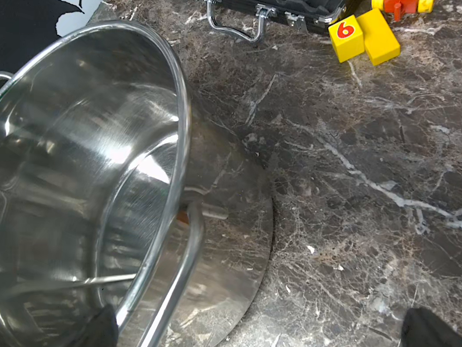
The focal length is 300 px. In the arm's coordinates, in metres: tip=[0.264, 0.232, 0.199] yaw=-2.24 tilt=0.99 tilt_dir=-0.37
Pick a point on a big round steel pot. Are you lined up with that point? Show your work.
Big round steel pot: at (108, 184)
Where the gripper would land if lowered vertically: (346, 315)
Offset right in the picture ~ -0.255 m
Offset up in the picture ~ 0.126 m
Picture right, in the arm's axes = (cos(yaw), sin(yaw)) = (cos(-2.24), sin(-2.24)) = (-0.620, -0.784)
Picture up, in the arm's axes = (-sin(yaw), cos(yaw)) = (0.784, -0.620)
Move = offset right * picture right + offset up * picture up = -0.255 * (-0.620, -0.784) + 0.126 * (0.784, -0.620) = (0.257, 0.122) m
New position = tip + move = (0.264, 0.232) + (0.257, 0.122) = (0.521, 0.354) m
Distance to move = sqrt(0.257**2 + 0.122**2) = 0.284 m
Lined up (within 0.02 m)? 0.284 >= 0.02, so no
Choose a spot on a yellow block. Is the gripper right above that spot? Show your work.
Yellow block: at (381, 42)
Where the gripper would land if lowered vertically: (346, 315)
Offset right in the picture ~ 0.068 m
Offset up in the picture ~ 0.239 m
Picture right, in the arm's axes = (cos(yaw), sin(yaw)) = (cos(-2.24), sin(-2.24)) = (-0.620, -0.784)
Picture up, in the arm's axes = (-sin(yaw), cos(yaw)) = (0.784, -0.620)
Move = offset right * picture right + offset up * picture up = 0.068 * (-0.620, -0.784) + 0.239 * (0.784, -0.620) = (0.145, -0.201) m
New position = tip + move = (0.264, 0.232) + (0.145, -0.201) = (0.409, 0.031) m
Distance to move = sqrt(0.145**2 + (-0.201)**2) = 0.248 m
Lined up (within 0.02 m)? 0.248 >= 0.02, so no
